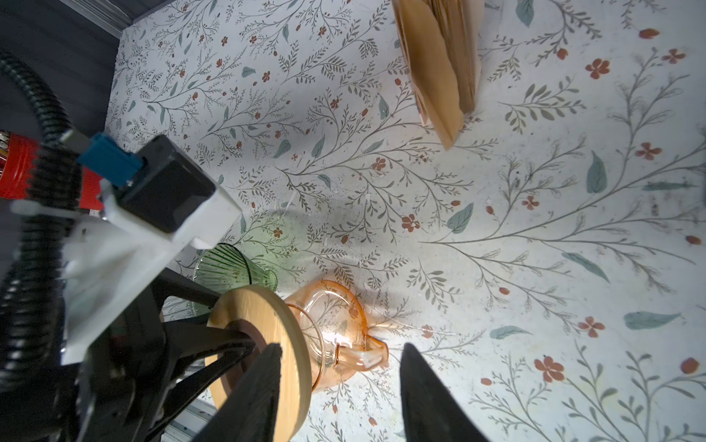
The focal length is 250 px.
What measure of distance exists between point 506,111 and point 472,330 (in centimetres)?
20.3

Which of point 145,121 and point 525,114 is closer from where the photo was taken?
point 525,114

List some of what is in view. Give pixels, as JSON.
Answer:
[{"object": "green ribbed glass dripper", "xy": [225, 268]}, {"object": "wooden ring", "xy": [263, 325]}]

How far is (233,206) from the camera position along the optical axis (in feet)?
0.43

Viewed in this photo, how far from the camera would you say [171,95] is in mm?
477

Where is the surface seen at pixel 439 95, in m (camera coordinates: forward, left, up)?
(0.220, -0.076, 0.104)

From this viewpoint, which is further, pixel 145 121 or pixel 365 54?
pixel 145 121

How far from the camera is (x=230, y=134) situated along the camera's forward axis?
40.1 cm

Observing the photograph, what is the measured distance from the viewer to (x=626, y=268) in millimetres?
209

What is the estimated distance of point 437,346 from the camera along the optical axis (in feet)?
0.83

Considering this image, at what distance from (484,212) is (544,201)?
4.8 cm

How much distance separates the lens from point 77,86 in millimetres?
542

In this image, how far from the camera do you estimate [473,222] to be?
253 mm

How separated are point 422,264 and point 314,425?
216 millimetres

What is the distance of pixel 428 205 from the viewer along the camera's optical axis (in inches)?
10.70

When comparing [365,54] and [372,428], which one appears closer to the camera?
[372,428]

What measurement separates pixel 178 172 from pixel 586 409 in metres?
0.32

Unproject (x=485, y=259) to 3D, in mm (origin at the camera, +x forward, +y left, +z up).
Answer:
(246, -127, -34)
